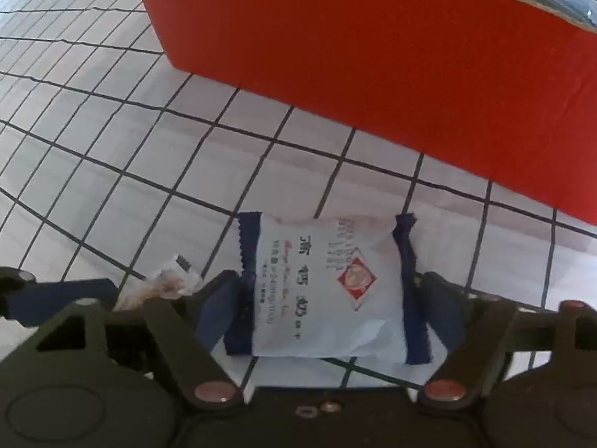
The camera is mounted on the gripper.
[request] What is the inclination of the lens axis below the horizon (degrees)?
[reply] 65
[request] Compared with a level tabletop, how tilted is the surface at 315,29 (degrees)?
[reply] 84
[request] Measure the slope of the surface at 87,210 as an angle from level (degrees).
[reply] 0
